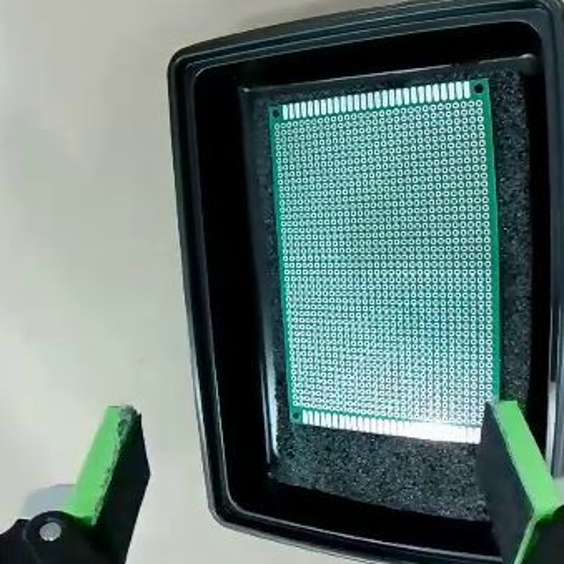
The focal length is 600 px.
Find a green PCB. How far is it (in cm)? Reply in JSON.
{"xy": [383, 170], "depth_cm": 19.9}
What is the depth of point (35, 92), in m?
0.298
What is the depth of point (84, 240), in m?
0.292
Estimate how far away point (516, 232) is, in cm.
18.0
